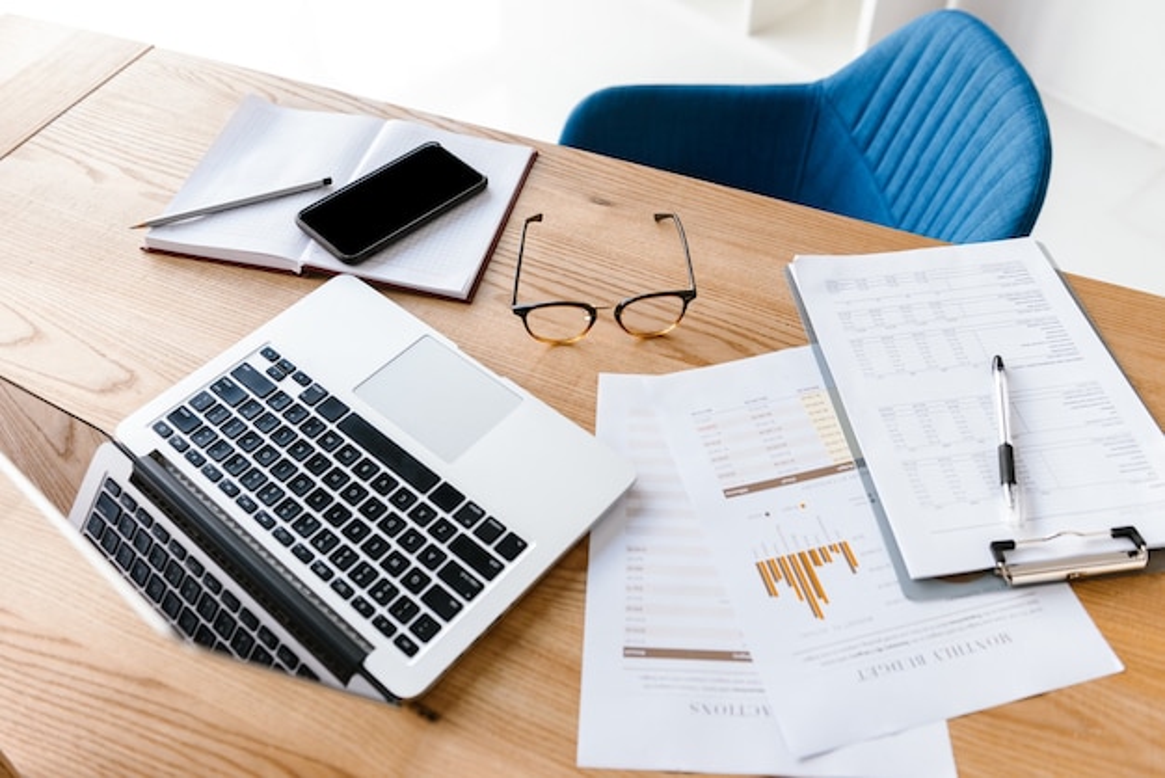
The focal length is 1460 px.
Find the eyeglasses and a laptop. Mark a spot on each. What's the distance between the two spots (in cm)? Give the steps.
Eyeglasses: pixel (585, 315), depth ≈ 110.7 cm
Laptop: pixel (343, 494), depth ≈ 98.1 cm
Difference in the image plane ≈ 20.5 cm
Depth difference = 110.7 - 98.1 = 12.6 cm
Straight-line distance = √(difference in the image plane² + depth difference²) = √(20.5² + 12.6²) = 24.1 cm
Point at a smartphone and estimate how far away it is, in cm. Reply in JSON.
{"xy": [389, 201], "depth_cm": 116.9}
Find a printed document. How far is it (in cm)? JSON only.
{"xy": [845, 572], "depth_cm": 95.7}
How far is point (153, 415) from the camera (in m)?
1.026
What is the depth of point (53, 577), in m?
0.947
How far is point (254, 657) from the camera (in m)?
0.925
